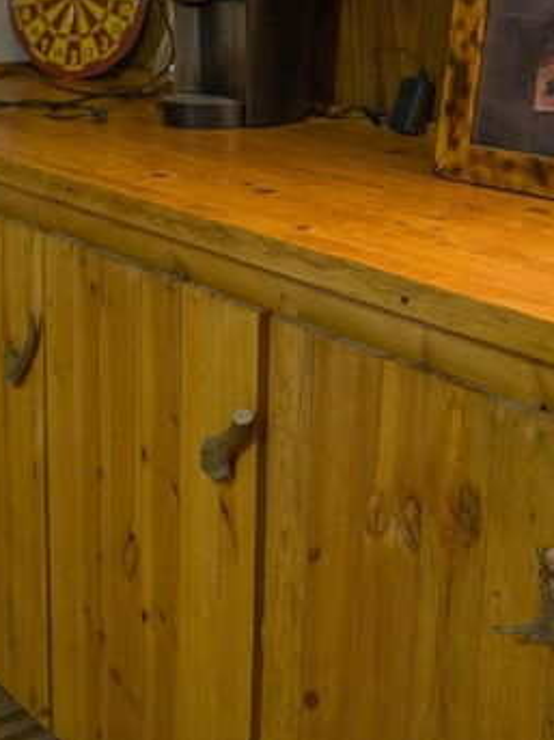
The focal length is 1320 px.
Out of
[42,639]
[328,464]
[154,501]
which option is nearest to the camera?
[328,464]

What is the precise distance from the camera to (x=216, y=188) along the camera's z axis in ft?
5.58

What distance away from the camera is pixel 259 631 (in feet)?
5.36

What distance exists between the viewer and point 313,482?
1492 mm

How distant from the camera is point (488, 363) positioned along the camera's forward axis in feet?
4.08

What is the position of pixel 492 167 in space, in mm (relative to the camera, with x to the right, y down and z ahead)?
(280, -263, 1697)

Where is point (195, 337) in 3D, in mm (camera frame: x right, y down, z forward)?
(-99, -41, 1614)

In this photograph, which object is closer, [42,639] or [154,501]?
[154,501]

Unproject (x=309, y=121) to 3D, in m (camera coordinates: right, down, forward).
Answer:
(0.06, -0.43, 2.25)

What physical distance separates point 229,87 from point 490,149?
0.63 metres

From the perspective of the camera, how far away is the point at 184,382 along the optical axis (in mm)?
1651

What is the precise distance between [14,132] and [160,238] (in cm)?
62

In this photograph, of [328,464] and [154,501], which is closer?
[328,464]

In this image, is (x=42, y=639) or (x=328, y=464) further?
(x=42, y=639)

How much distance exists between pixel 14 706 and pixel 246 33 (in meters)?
1.21

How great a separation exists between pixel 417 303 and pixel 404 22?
100 centimetres

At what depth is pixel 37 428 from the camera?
1.99 meters

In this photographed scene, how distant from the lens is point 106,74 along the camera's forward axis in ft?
8.97

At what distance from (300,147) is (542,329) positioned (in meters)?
0.93

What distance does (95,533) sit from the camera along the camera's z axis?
75.1 inches

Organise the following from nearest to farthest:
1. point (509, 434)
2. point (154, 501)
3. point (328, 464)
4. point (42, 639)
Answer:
point (509, 434)
point (328, 464)
point (154, 501)
point (42, 639)

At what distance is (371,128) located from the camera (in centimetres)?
217

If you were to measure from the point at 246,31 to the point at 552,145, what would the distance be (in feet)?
2.22
